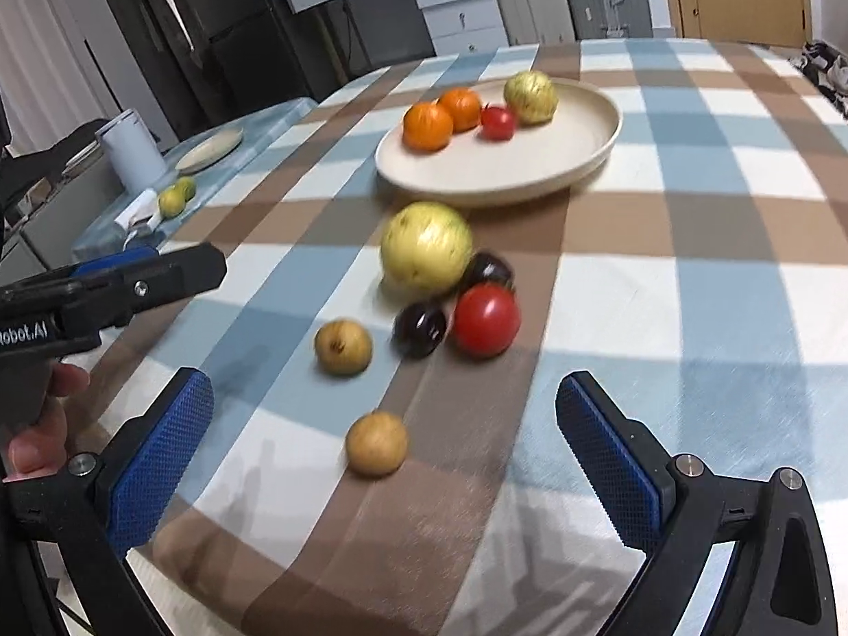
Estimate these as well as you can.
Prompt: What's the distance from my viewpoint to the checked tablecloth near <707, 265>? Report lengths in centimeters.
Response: roughly 17.4 centimeters

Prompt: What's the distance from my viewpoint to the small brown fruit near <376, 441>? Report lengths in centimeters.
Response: roughly 14.9 centimeters

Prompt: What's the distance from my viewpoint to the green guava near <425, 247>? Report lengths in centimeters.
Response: roughly 20.0 centimeters

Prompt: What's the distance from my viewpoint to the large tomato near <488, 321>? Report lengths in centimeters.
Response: roughly 17.3 centimeters

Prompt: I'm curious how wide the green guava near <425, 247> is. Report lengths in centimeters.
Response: roughly 4.7 centimeters

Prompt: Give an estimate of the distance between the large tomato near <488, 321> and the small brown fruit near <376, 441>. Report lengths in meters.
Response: roughly 0.068 meters

